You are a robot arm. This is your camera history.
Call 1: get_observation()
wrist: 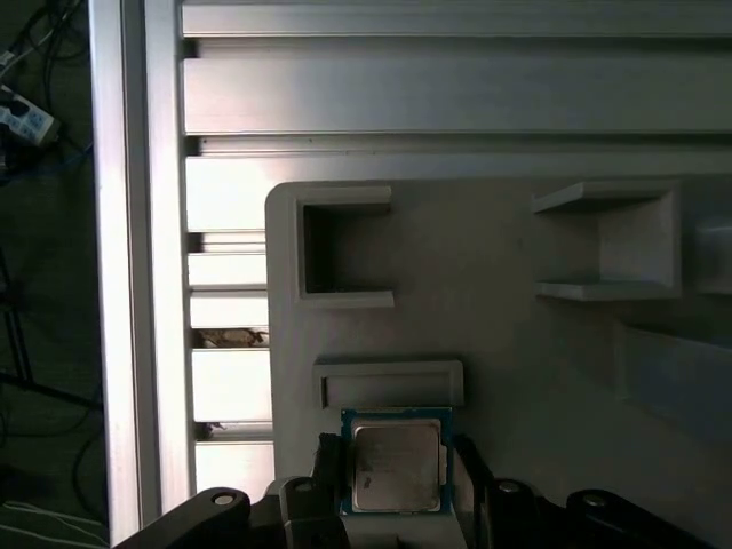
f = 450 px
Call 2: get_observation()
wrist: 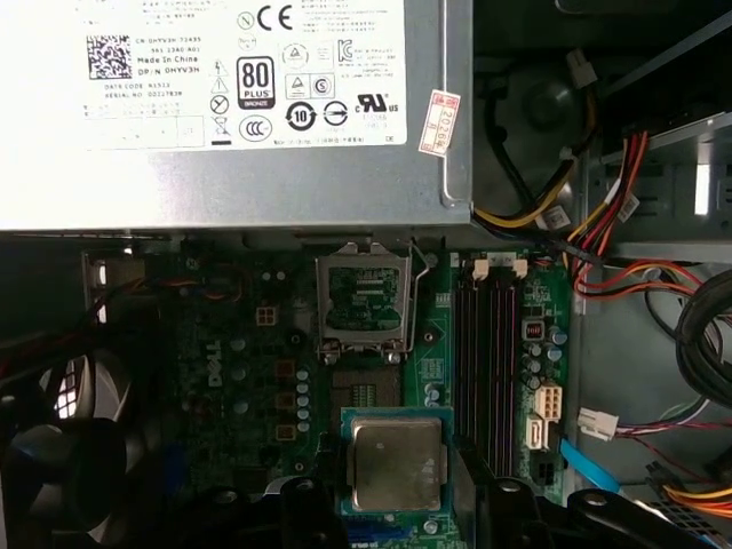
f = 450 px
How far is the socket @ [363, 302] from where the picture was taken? 252 millimetres
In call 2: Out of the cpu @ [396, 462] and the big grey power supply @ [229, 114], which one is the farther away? the cpu
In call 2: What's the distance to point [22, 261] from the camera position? 165 millimetres
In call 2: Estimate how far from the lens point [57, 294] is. 186 millimetres
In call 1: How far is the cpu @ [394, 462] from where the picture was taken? 150 millimetres
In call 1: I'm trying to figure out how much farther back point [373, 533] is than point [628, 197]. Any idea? 38 millimetres
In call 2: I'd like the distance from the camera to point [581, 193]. 259 millimetres
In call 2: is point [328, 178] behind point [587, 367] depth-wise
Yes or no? no
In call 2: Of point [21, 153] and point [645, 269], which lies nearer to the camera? point [21, 153]
